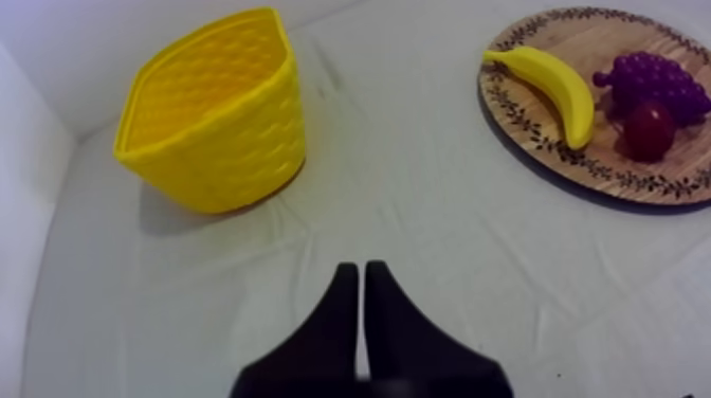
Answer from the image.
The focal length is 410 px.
the point at (326, 166) z-depth:
41.7 cm
greater camera distance (the point at (43, 294), the point at (103, 187)):
The point at (103, 187)
depth reading for the point at (112, 285):
39.9 cm
